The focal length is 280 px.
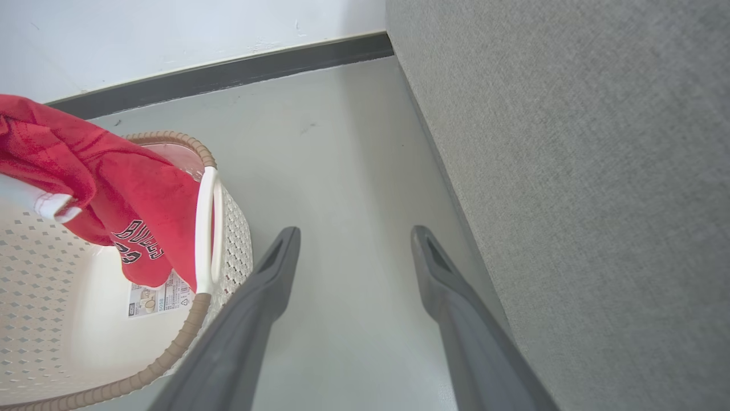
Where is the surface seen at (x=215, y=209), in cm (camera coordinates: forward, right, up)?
(24.1, -13.1, 1.6)

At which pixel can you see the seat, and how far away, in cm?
(570, 170), 13.0 cm

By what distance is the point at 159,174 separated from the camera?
234 millimetres

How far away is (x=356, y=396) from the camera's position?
30.8 cm

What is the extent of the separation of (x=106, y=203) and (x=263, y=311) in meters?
0.232

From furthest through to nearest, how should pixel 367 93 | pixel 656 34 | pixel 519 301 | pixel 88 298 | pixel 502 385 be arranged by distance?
1. pixel 367 93
2. pixel 88 298
3. pixel 519 301
4. pixel 656 34
5. pixel 502 385

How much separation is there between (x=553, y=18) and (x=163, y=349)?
458 mm

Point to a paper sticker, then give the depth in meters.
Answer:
(157, 296), 0.356 meters

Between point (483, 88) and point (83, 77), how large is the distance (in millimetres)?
639

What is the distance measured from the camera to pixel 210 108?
1.595 ft

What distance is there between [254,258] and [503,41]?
1.150 feet

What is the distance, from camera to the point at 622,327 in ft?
0.381

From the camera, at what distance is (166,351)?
192 mm

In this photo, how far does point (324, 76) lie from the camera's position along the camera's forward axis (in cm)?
50.2

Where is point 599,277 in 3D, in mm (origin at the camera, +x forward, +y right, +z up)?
(124, 104, -22)

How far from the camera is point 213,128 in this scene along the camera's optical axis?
46.7 cm

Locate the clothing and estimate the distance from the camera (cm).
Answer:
(132, 194), 22.5 cm

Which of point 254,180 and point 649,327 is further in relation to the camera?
point 254,180

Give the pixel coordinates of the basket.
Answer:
[170, 347]

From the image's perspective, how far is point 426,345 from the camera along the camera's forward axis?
0.325 metres

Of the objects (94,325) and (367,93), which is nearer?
(94,325)
